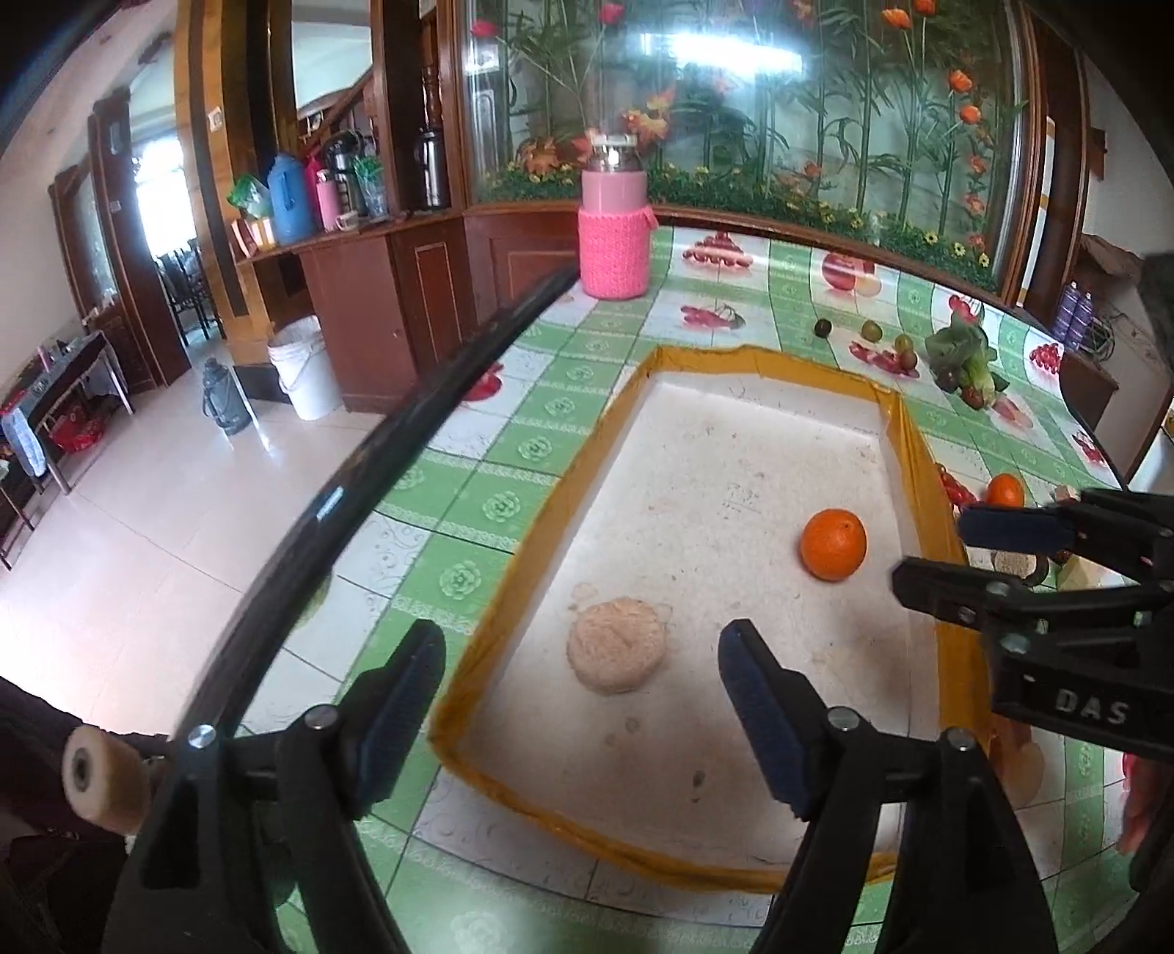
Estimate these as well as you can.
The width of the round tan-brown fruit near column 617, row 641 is 3.6 cm.
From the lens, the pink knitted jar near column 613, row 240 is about 39.8 cm away.
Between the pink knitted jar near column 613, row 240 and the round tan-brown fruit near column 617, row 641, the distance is 39.9 cm.
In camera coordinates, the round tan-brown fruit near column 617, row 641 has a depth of 15.3 cm.
